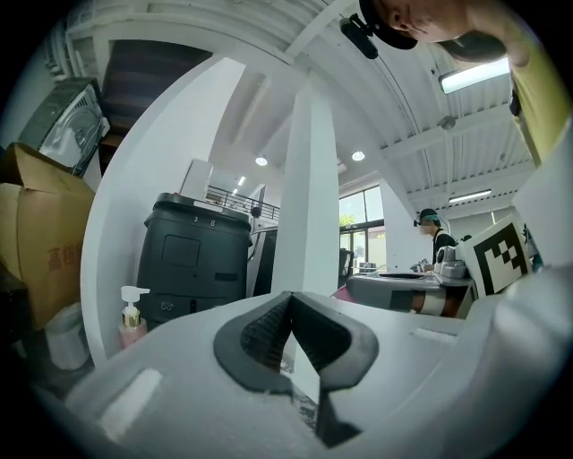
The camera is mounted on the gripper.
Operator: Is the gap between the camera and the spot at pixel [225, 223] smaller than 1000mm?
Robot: yes
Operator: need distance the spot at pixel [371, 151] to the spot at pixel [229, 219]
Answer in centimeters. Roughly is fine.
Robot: 200
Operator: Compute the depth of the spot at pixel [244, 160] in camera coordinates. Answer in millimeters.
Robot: 5389
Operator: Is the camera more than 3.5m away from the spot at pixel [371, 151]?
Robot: no
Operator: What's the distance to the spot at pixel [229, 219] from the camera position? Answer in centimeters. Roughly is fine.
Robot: 63
